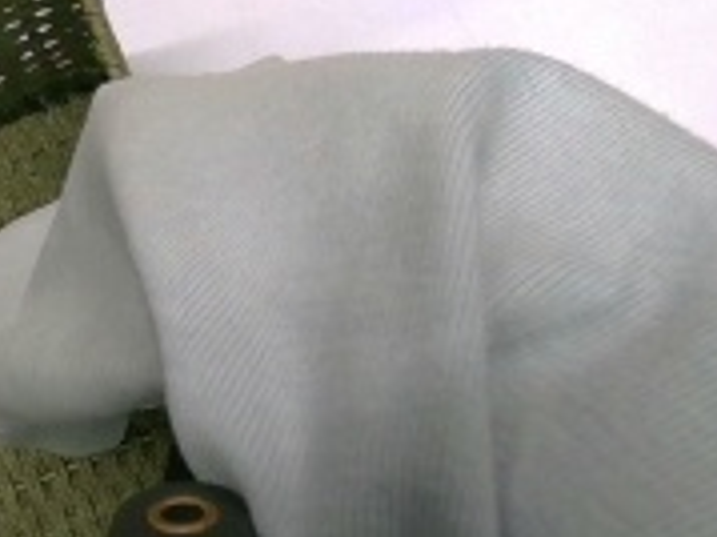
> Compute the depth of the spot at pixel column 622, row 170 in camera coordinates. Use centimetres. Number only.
8.5
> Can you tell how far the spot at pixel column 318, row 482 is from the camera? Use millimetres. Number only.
79
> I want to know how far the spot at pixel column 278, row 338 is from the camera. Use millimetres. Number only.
86
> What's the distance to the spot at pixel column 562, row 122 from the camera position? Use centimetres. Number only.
8.7
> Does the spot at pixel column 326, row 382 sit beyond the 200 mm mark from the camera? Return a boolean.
false
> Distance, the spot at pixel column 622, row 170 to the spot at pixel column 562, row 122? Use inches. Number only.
0.3
